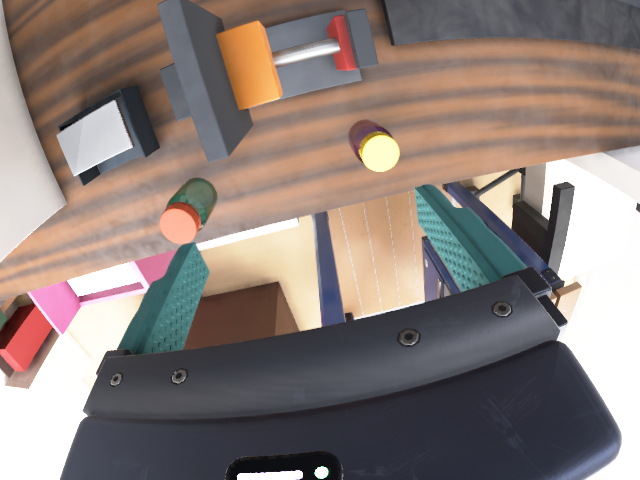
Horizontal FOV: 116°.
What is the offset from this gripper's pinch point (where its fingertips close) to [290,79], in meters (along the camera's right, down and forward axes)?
(-0.031, -0.203, 0.217)

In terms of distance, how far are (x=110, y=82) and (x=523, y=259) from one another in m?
0.88

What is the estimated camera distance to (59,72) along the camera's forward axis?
321mm

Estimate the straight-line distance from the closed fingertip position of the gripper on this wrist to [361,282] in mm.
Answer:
1175

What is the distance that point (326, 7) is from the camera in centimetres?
32.7

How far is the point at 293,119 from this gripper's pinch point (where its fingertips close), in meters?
0.30

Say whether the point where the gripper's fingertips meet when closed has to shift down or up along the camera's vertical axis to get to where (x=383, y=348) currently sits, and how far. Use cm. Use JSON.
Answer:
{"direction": "down", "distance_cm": 2.5}

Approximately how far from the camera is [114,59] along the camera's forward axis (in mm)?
331

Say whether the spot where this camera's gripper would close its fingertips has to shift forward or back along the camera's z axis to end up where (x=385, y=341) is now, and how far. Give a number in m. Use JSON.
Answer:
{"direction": "back", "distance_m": 0.094}

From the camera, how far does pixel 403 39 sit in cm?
33.7

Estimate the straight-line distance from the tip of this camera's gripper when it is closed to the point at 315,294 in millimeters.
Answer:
1402

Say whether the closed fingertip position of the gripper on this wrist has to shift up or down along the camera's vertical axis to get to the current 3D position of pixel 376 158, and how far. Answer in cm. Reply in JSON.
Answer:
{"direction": "up", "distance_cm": 8.9}

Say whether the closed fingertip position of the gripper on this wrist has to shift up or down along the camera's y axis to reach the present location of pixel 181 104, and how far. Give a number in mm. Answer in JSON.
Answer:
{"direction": "up", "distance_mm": 132}

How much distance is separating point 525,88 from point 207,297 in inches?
59.50

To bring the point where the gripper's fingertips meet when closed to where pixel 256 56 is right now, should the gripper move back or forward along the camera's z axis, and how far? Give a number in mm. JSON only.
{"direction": "forward", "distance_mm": 97}

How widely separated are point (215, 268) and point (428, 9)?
52.78 inches

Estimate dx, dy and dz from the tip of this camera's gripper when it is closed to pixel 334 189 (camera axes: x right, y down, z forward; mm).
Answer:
(29, -71, 309)

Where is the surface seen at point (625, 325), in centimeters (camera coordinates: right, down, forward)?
(178.8, 50.1, 117.3)

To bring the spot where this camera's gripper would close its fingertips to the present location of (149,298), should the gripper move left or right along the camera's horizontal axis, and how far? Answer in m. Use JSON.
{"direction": "left", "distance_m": 0.063}

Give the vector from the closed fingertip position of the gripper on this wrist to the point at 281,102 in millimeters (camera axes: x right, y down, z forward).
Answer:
(-44, -180, 239)
